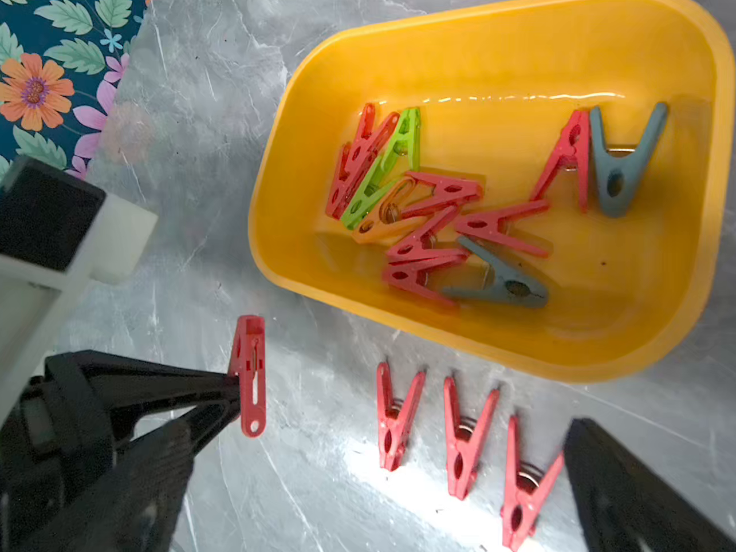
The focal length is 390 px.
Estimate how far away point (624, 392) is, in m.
0.187
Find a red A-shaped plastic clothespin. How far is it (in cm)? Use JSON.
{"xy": [524, 493], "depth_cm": 18.8}
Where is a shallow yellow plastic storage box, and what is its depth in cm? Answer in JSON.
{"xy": [498, 69], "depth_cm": 23.5}
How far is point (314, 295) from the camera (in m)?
0.215
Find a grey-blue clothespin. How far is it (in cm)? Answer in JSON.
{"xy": [620, 171], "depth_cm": 20.0}
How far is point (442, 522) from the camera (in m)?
0.212
